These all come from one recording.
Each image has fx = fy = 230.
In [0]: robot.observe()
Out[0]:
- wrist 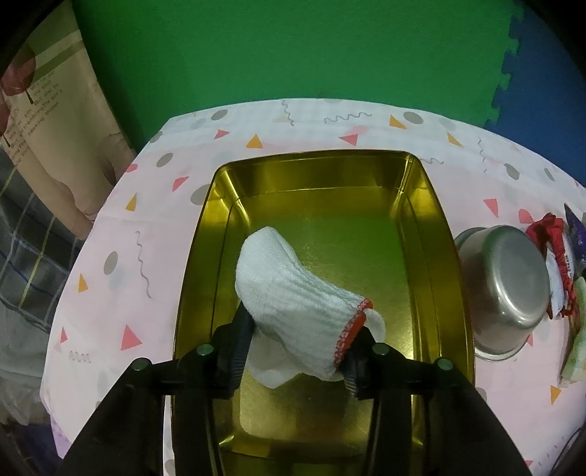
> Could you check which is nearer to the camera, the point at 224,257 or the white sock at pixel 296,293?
the white sock at pixel 296,293
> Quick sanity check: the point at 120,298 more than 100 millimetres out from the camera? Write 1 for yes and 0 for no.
1
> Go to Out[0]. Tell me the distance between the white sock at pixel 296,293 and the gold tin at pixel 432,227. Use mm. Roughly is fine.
about 116 millimetres
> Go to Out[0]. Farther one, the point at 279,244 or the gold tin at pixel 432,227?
the gold tin at pixel 432,227
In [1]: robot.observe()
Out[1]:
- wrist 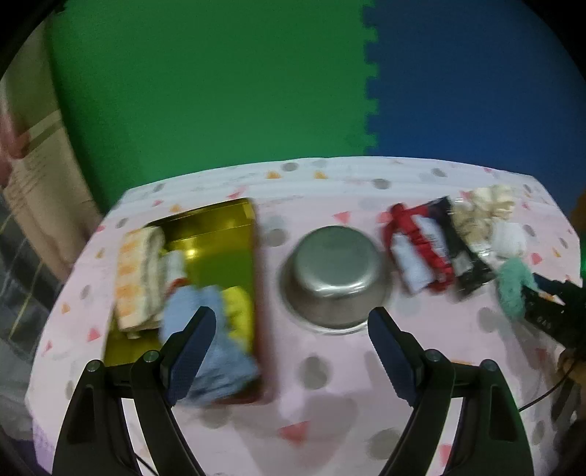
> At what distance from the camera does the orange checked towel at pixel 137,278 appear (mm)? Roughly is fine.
about 198 millimetres
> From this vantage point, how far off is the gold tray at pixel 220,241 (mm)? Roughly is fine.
about 304 millimetres
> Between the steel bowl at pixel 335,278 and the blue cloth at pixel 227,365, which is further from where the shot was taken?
the steel bowl
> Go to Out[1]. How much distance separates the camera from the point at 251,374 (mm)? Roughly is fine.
about 138 millimetres
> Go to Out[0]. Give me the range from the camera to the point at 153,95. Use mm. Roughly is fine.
about 334 millimetres
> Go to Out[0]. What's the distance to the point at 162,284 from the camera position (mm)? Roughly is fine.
about 190 millimetres
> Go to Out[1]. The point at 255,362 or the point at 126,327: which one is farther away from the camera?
the point at 126,327
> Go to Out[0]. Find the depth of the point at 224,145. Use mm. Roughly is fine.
about 276 millimetres
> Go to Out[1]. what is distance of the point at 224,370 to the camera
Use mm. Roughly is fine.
about 133 millimetres
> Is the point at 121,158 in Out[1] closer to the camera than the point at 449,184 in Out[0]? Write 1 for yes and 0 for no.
0
